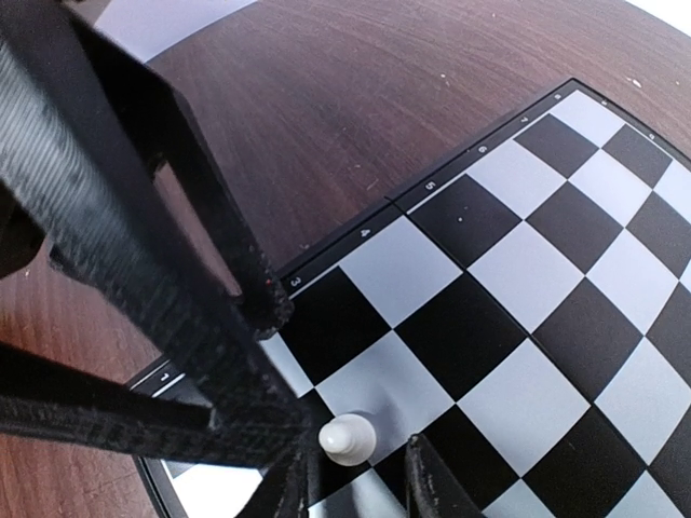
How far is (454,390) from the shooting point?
104 mm

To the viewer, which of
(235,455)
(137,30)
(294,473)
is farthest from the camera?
(137,30)

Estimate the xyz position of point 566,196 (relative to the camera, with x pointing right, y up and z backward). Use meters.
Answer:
(0.087, 0.024, -0.129)

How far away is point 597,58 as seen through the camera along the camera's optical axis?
0.646 feet

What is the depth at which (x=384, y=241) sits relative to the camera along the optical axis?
0.440 feet

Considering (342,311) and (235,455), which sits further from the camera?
(342,311)

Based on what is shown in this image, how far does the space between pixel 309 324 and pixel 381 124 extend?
12.0cm

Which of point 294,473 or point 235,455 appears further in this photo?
point 294,473

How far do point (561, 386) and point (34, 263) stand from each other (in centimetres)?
31.3

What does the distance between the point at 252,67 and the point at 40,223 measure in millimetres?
267

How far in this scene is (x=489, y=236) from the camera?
0.127 meters

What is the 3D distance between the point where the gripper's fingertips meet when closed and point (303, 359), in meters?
0.037

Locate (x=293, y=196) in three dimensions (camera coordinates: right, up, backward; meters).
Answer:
(-0.028, 0.029, -0.175)

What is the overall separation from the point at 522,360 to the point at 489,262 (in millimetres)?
36

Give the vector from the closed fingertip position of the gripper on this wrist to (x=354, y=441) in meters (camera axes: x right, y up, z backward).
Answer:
(-0.001, 0.003, 0.000)

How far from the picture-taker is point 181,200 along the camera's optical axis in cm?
18.9

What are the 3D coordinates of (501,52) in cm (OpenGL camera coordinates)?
(10.4, 14.0, -21.1)

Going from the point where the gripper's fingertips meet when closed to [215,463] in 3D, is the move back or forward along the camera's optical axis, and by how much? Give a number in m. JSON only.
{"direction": "back", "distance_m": 0.039}

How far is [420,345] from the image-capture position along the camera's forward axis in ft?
0.369

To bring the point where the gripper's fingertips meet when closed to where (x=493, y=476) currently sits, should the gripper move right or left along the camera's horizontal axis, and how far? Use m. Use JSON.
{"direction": "right", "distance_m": 0.040}

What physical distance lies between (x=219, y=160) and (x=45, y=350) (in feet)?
0.514

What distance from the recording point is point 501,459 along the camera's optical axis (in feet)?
0.296

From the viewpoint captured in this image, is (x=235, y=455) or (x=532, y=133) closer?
(x=235, y=455)

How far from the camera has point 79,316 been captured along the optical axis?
0.164m

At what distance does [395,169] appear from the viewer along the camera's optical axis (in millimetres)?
172

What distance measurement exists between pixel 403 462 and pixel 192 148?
0.351 ft

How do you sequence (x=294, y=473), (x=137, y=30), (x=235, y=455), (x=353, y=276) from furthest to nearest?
(x=137, y=30) > (x=353, y=276) > (x=294, y=473) > (x=235, y=455)
